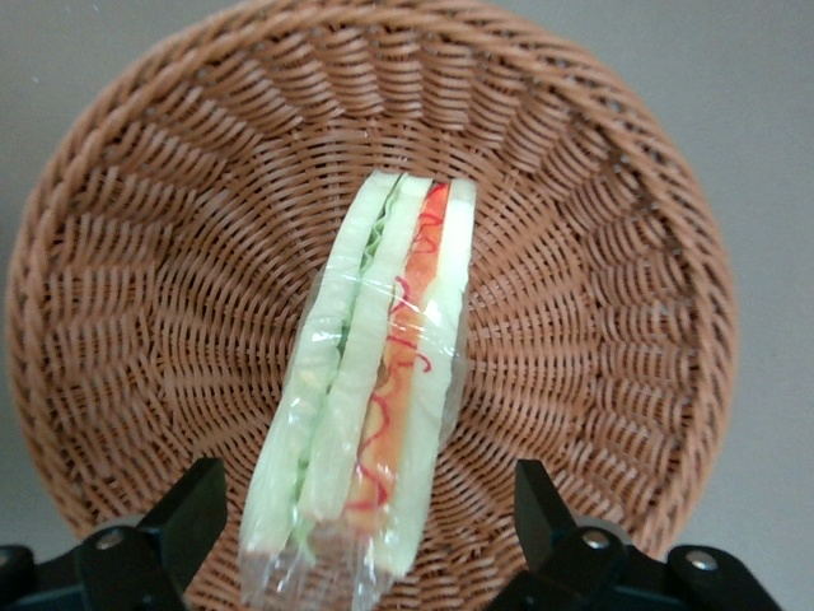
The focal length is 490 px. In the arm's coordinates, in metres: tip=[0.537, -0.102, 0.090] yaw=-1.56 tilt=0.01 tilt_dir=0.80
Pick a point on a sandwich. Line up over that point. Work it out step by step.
Sandwich: pixel (377, 393)
Spot straight below the gripper: (374, 470)
Gap right in the image ≈ 0.002 m
Gap up in the image ≈ 0.031 m
Image right, in the arm's axes = (cos(yaw), sin(yaw)) = (cos(-1.56), sin(-1.56)) = (0.011, -1.000)
Image up, in the arm's axes = (-sin(yaw), cos(yaw)) = (1.000, 0.011)
Move = gap right × image right + gap up × image up = 0.002 × (0.011, -1.000) + 0.031 × (1.000, 0.011) = (0.031, -0.002) m
New position = tip + move = (0.537, -0.102) + (0.031, -0.002) = (0.568, -0.104) m
Length of the move = √(0.031² + (-0.002)²) = 0.031 m
Lined up before moving (within 0.02 m)? 0.031 ≥ 0.02, so no
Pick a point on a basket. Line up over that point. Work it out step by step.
Basket: pixel (611, 317)
Spot straight below the gripper: (374, 470)
Gap right in the image ≈ 0.105 m
Gap up in the image ≈ 0.038 m
Image right, in the arm's axes = (cos(yaw), sin(yaw)) = (cos(-1.56), sin(-1.56)) = (0.011, -1.000)
Image up, in the arm's axes = (-sin(yaw), cos(yaw)) = (1.000, 0.011)
Move = gap right × image right + gap up × image up = 0.105 × (0.011, -1.000) + 0.038 × (1.000, 0.011) = (0.039, -0.105) m
New position = tip + move = (0.537, -0.102) + (0.039, -0.105) = (0.576, -0.207) m
Length of the move = √(0.039² + (-0.105)²) = 0.112 m
Lined up before moving (within 0.02 m)? 0.112 ≥ 0.02, so no
